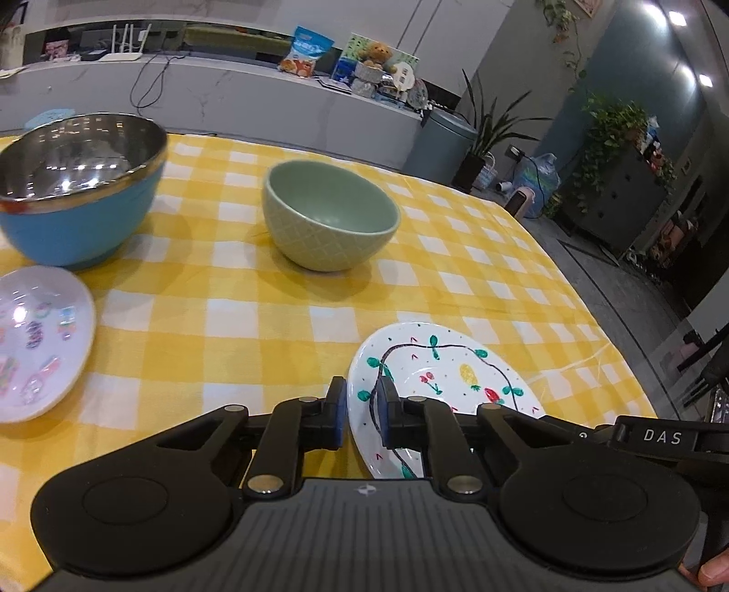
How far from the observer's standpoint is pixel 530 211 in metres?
1.994

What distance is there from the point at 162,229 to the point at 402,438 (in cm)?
21.5

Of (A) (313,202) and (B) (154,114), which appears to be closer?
(A) (313,202)

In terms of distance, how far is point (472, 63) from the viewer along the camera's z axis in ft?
4.841

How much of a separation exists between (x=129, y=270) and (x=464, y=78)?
1.981 m

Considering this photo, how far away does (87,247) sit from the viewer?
137mm

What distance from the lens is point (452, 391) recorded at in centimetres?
19.4

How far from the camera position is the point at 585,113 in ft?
5.612

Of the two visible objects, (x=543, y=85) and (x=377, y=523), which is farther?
(x=543, y=85)

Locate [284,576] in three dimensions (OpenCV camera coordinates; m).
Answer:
(-0.011, 0.039, 0.037)

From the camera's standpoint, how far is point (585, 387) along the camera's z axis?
0.907 feet

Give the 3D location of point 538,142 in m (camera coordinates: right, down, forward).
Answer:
(1.185, -1.100, 1.903)

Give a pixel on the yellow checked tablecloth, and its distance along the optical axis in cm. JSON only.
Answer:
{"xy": [228, 319], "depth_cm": 18.5}

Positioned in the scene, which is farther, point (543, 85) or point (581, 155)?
point (581, 155)

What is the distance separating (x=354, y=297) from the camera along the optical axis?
0.240 metres

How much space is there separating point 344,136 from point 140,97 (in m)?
0.969

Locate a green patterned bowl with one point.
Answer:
(328,214)

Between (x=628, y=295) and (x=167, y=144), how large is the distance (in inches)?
113.81

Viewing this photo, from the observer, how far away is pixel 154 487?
51 mm
